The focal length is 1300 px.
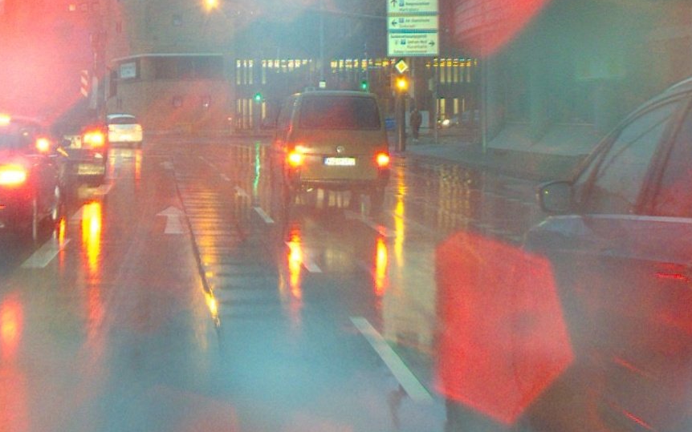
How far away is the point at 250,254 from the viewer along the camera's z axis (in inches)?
846

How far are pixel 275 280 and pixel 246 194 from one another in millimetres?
1442

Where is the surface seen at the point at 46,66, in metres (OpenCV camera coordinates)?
(-6.73, -3.19, 28.66)

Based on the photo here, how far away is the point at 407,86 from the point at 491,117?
958 inches

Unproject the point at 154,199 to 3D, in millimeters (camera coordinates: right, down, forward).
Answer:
(-4294, -335, 28972)

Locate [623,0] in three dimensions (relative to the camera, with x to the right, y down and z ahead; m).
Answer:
(6.72, -5.02, 32.01)

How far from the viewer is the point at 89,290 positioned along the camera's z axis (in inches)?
1153

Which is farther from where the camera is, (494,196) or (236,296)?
(494,196)

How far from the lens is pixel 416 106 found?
5658cm

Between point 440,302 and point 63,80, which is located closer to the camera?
point 63,80

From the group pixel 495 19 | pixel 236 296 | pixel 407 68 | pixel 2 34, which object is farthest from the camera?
pixel 407 68

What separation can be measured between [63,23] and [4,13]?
4.35ft

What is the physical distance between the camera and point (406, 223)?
56893 mm

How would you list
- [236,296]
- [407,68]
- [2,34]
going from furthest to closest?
[407,68]
[2,34]
[236,296]

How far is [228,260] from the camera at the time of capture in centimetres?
2161

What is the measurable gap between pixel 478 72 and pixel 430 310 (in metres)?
25.6

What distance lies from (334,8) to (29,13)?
1131 inches

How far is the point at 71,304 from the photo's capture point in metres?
29.0

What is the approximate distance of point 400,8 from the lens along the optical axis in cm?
5618

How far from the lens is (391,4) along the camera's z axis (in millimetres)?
56192

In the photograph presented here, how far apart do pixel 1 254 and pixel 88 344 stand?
15.8 metres

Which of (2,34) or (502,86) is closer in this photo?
(2,34)

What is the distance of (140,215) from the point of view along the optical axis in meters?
29.3
